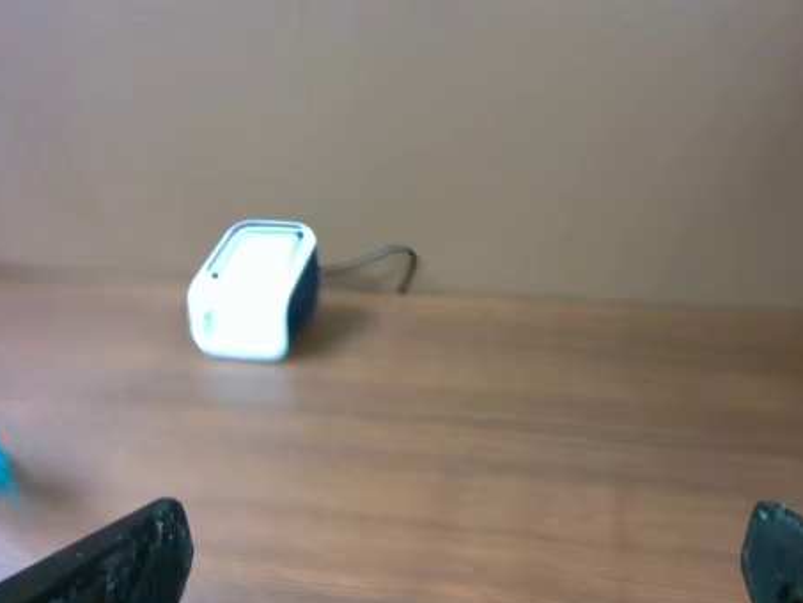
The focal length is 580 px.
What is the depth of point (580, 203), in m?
0.591
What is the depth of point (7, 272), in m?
0.697
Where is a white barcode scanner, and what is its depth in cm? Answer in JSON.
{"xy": [254, 286], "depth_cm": 50.4}
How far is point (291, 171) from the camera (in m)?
0.608
